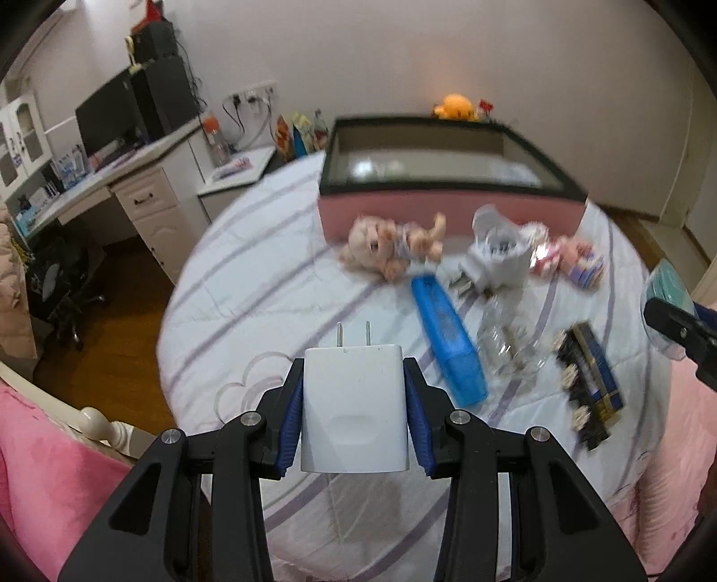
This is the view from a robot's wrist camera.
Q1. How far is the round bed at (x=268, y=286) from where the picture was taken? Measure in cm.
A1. 22.3

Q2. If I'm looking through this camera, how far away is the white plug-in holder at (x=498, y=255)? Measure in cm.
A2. 18.0

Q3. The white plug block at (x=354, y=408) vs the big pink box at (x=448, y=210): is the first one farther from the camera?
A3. no

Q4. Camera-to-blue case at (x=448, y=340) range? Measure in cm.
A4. 16.5

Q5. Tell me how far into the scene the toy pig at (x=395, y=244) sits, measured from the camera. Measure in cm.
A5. 20.4

